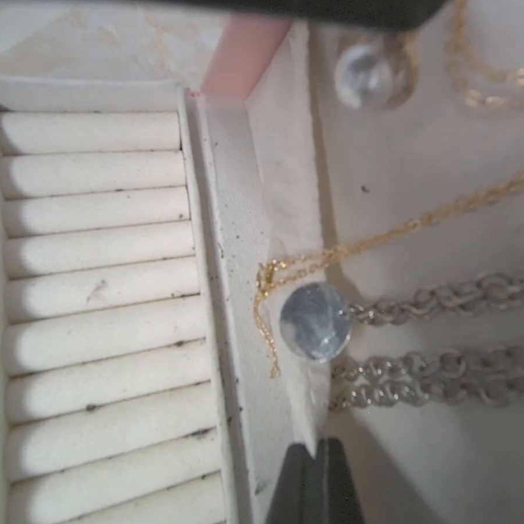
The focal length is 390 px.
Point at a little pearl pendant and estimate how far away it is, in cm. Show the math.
Pixel: (313, 312)
Edge pixels: (279, 322), (351, 322)
Size in the image = 351 − 279 = 72 px
Actual size ≈ 1.7 cm
Depth = focal length × actual size / size in the image = 390 × 1.7 / 72 = 9.2 cm
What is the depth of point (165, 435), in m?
0.124
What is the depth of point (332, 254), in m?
0.106
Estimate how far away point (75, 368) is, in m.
0.122
